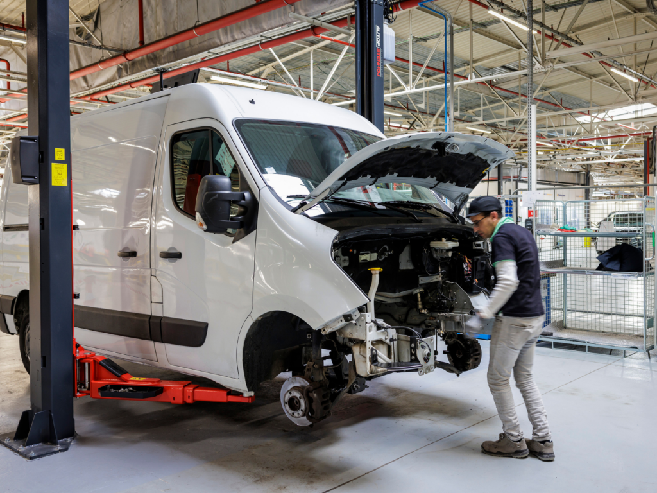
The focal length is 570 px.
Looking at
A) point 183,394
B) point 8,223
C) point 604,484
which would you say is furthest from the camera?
point 8,223

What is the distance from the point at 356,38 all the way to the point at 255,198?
3.25 metres

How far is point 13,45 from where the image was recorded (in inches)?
455

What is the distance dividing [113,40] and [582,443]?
936 cm

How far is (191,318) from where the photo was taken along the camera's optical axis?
3.79 meters

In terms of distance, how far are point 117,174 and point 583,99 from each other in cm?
1825

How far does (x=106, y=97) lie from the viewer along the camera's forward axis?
14.7 metres

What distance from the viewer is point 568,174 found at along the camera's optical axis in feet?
116

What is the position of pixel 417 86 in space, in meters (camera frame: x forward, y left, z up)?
(15.62, -2.44, 4.40)

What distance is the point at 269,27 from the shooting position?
24.5 feet

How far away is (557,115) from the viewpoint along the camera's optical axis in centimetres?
2147

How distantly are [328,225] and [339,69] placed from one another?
11552 millimetres

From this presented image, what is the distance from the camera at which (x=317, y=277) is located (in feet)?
10.3

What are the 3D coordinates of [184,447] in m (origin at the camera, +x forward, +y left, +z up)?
(3.78, 0.96, -1.34)

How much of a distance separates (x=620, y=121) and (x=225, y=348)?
1753 cm

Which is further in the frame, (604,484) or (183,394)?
(183,394)

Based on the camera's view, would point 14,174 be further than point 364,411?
No

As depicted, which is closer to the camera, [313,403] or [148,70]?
[313,403]

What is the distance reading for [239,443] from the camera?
3.86 m

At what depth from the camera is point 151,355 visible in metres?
4.09

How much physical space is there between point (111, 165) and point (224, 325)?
5.63ft

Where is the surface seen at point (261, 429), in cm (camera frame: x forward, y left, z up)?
(413, 49, -133)

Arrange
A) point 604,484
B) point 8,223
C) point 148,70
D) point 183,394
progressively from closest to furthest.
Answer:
point 604,484
point 183,394
point 8,223
point 148,70
